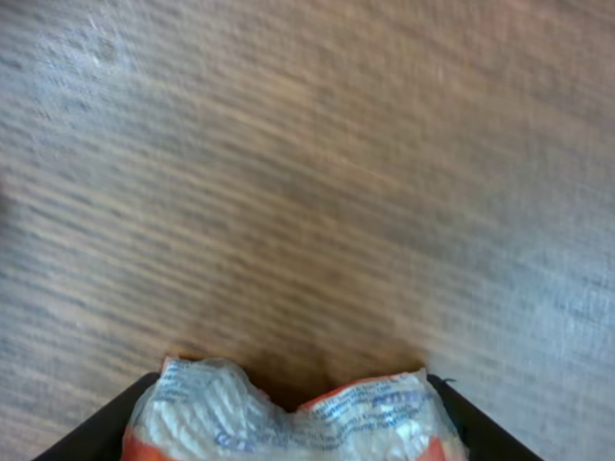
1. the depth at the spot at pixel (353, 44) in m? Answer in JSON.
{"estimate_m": 0.083}
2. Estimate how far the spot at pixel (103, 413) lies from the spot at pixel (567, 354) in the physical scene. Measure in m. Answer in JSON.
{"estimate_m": 0.094}
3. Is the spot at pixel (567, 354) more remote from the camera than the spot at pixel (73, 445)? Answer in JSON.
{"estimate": true}
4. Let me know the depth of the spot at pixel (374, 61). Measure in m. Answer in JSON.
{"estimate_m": 0.084}
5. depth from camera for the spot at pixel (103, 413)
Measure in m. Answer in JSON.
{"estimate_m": 0.072}
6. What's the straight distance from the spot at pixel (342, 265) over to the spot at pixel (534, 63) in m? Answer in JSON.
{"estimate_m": 0.053}
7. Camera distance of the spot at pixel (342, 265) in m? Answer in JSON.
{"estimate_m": 0.092}
